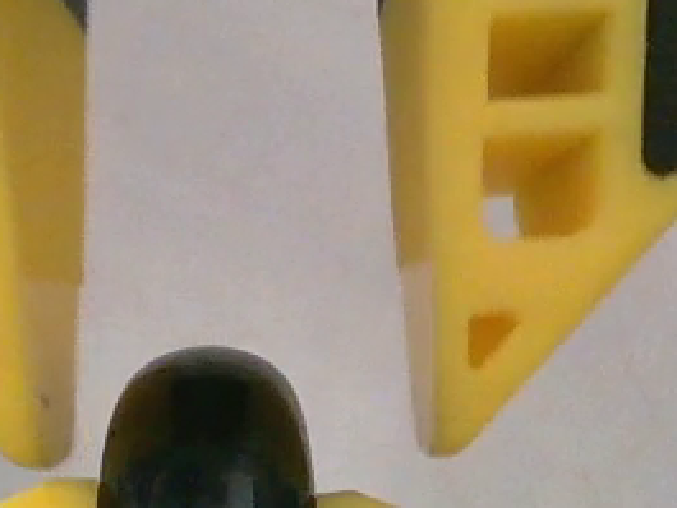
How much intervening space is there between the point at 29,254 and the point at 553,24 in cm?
5.4

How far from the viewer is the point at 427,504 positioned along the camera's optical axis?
0.33m

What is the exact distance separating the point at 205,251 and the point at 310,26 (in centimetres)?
12.5

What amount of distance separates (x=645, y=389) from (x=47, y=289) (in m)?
0.31

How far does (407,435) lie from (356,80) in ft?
0.50

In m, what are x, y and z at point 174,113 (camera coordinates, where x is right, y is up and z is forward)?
(-0.063, 0.054, 0.382)

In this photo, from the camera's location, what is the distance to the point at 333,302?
14.16 inches

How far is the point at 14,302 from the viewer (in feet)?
0.31

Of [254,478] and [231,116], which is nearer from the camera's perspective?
[254,478]

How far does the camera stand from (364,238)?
37.7 centimetres

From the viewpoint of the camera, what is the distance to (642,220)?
95 mm

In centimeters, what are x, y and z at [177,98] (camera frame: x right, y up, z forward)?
(-6.3, 6.1, 38.6)

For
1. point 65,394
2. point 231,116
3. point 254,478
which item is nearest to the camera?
point 254,478

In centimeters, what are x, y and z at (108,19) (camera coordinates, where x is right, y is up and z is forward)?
(-9.4, 9.6, 39.7)

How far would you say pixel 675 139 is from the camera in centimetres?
9.2

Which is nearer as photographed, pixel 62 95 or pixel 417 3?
pixel 417 3

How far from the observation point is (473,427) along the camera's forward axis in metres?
0.10

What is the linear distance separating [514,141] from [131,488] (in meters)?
0.04

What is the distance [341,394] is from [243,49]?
15.2cm

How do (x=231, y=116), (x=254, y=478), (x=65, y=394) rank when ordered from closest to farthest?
(x=254, y=478) < (x=65, y=394) < (x=231, y=116)

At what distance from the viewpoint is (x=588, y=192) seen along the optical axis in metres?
0.10

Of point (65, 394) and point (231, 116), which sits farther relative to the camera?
point (231, 116)

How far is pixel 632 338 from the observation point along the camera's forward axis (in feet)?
1.27
